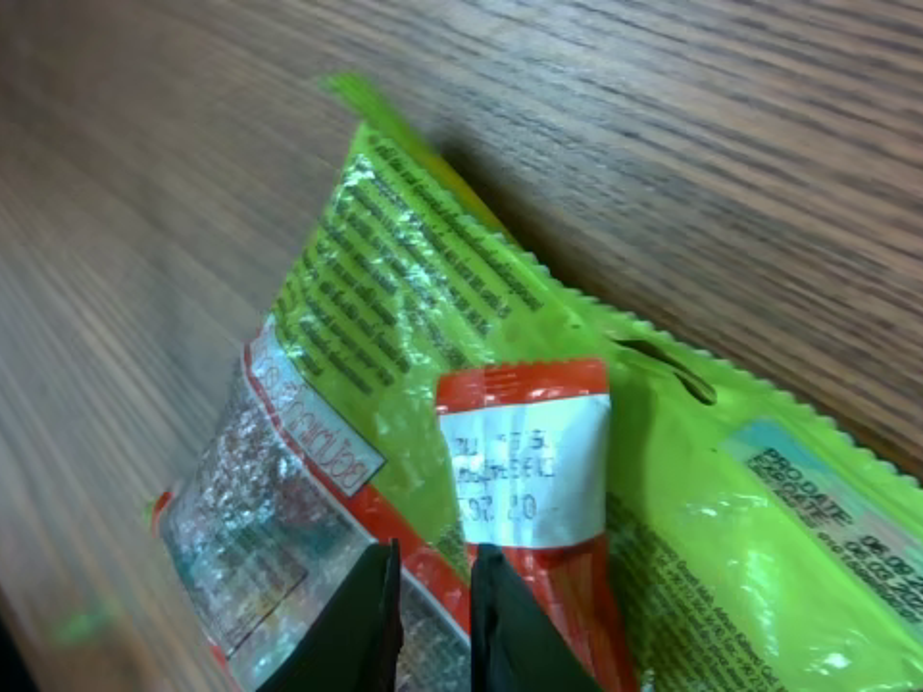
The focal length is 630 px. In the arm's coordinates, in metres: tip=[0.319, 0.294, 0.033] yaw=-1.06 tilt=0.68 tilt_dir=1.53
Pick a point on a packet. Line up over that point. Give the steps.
Packet: pixel (523, 412)
Where the gripper would land: (505, 526)
Error right in the picture ~ 0.001 m
Error up in the picture ~ 0.021 m
Picture right, in the arm's axes = (cos(yaw), sin(yaw)) = (cos(-1.06), sin(-1.06)) = (0.489, -0.872)
Picture up, in the arm's axes = (-sin(yaw), cos(yaw)) = (0.872, 0.489)
Move = error right * picture right + error up * picture up = 0.001 * (0.489, -0.872) + 0.021 * (0.872, 0.489) = (0.019, 0.009) m
Target = tip + move = (0.319, 0.294) + (0.019, 0.009) = (0.338, 0.303) m
Distance to move = sqrt(0.019**2 + 0.009**2) = 0.021 m
Already lined up (within 0.02 m)? 0.021 >= 0.02, so no
